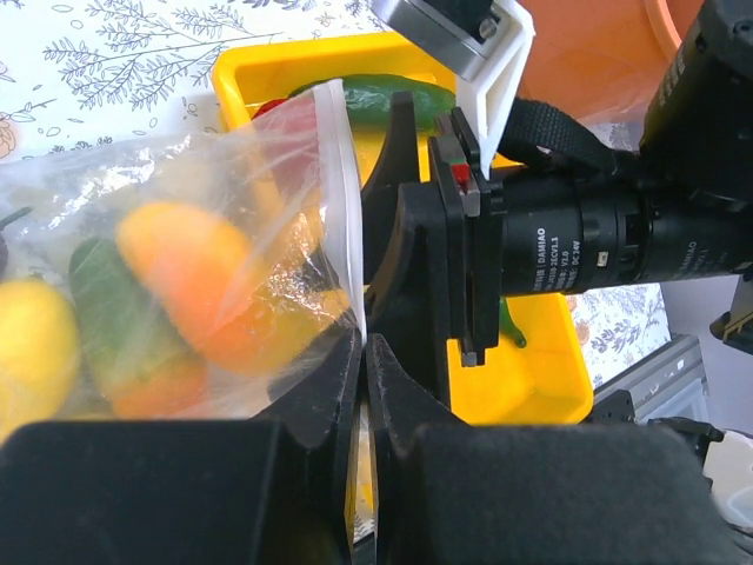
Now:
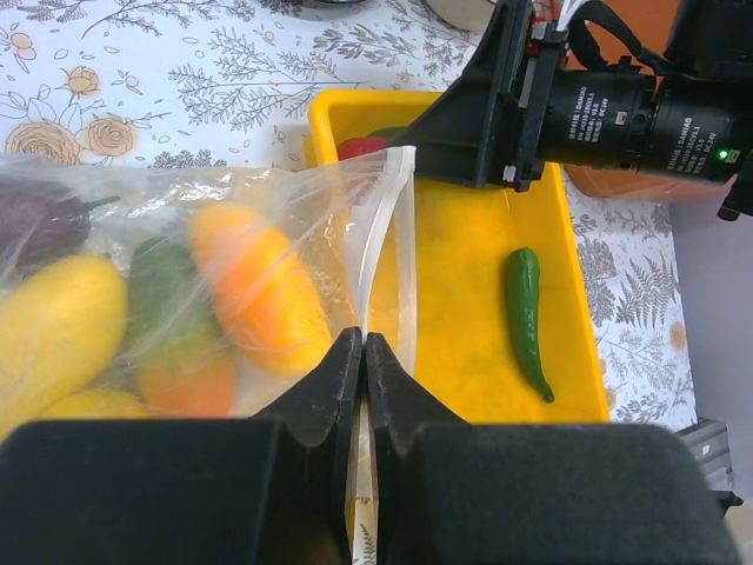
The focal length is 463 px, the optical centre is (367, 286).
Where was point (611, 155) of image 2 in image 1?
moved
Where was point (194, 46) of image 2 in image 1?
[69, 15]
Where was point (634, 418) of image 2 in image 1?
[609, 347]
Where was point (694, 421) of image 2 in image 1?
[668, 339]
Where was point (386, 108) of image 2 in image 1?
[303, 62]
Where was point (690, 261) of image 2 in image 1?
hidden
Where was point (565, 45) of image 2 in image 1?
moved
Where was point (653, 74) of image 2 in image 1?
moved
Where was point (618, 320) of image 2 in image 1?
hidden
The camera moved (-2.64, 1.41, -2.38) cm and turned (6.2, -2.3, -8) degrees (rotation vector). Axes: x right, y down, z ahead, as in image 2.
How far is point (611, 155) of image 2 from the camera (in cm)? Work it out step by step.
Same point in image 1: it moved, so can't triangulate
Depth ≈ 26.5 cm
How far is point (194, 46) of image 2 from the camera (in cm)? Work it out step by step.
Same point in image 1: (69, 15)
Lens distortion: small
Without the rotation = (69, 15) rotated by (-6.2, 2.3, 8) degrees = (144, 50)
Shift in x = 144 - 194 = -50 px
Pixels from centre = 144 - 367 = -223 px
Depth = (focal length × move right - pixels from centre × move ahead) / shift = (463 × (-2.64) - (-223) × (-2.38)) / (-50) = (-1222.32 - 530.74) / (-50) = -1753.06 / (-50) = 35.1 cm
